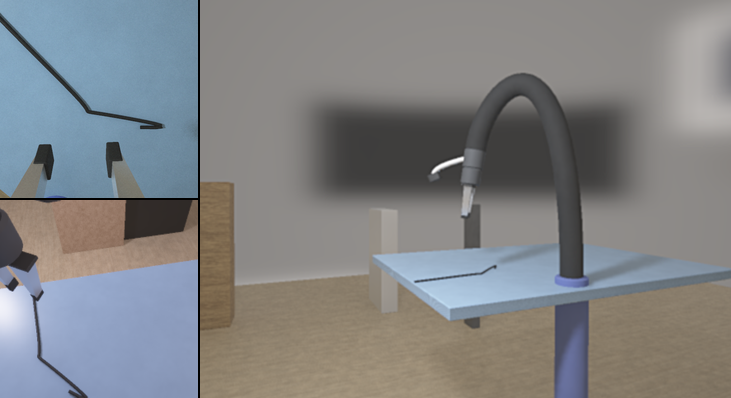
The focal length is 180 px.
> how far away is pixel (111, 0) from the camera in this shot
24.8 cm
> Give the 3D distance separating pixel (139, 78) and pixel (147, 126).
9.1 cm
> Quick one: pixel (155, 135) or pixel (139, 78), which is farther out from the camera?
Pixel (155, 135)
> Could you work out the distance between pixel (155, 135) and pixel (102, 147)?
10.2 cm
